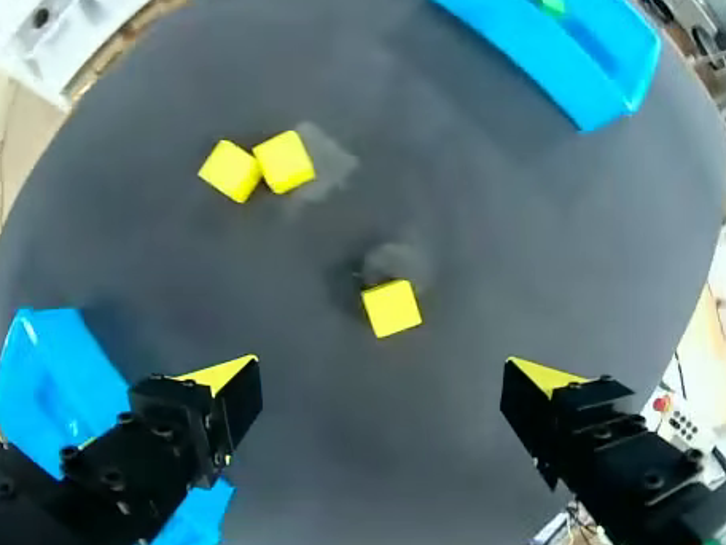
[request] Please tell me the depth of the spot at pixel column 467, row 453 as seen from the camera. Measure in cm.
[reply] around 24.9 cm
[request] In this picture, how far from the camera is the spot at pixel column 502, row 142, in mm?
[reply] around 250 mm
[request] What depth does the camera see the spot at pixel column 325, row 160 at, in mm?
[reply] around 241 mm
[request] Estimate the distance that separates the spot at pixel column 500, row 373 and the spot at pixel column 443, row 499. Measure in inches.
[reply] around 5.1 in
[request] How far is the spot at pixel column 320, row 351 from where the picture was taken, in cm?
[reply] around 24.0 cm
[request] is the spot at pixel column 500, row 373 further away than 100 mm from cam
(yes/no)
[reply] yes
